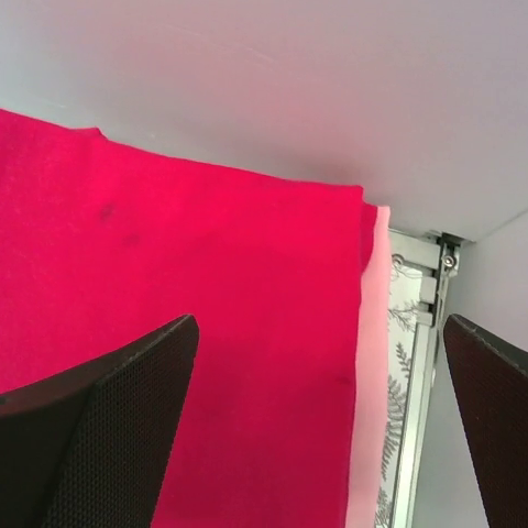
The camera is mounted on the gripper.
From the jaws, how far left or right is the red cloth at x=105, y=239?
Left by 12.5 centimetres.
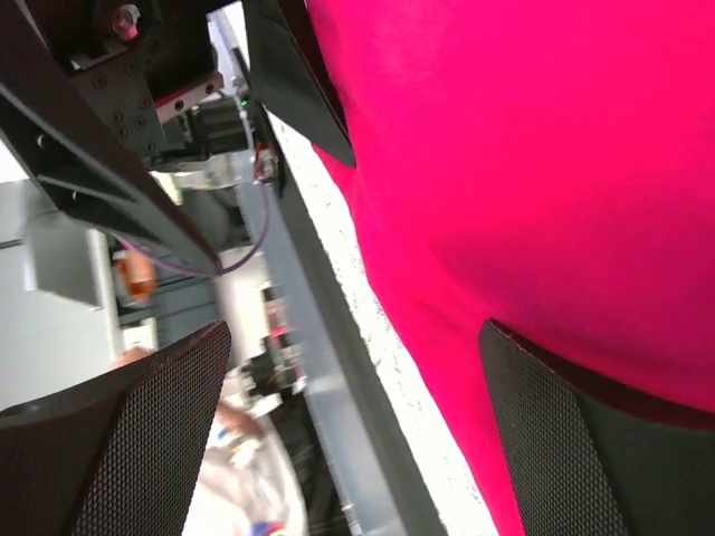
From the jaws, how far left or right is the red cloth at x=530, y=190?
Right by 4.6 centimetres.
